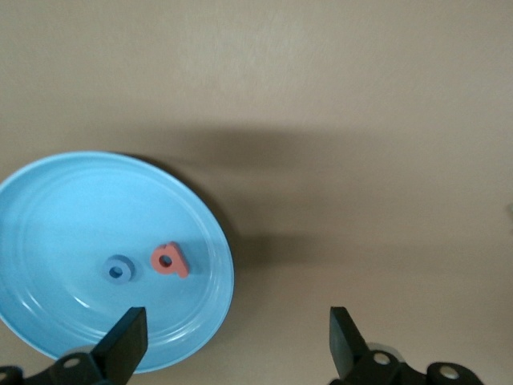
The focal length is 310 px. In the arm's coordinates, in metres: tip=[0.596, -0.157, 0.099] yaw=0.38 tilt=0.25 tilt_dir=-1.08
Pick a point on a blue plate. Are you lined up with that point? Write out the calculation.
Blue plate: at (86, 216)
Where the gripper would land: (242, 230)
Offset right in the picture ~ -0.124 m
Offset up in the picture ~ 0.018 m
Picture right, in the arm's axes = (cos(yaw), sin(yaw)) = (cos(0.38), sin(0.38)) = (0.929, 0.371)
Picture up, in the arm's axes = (-sin(yaw), cos(yaw)) = (-0.371, 0.929)
Move = offset right * picture right + offset up * picture up = -0.124 * (0.929, 0.371) + 0.018 * (-0.371, 0.929) = (-0.122, -0.029) m
Target = tip + move = (0.596, -0.157) + (-0.122, -0.029) = (0.474, -0.186) m
Distance to move = sqrt((-0.122)**2 + (-0.029)**2) = 0.125 m
Lined up (within 0.02 m)? 0.125 >= 0.02, so no
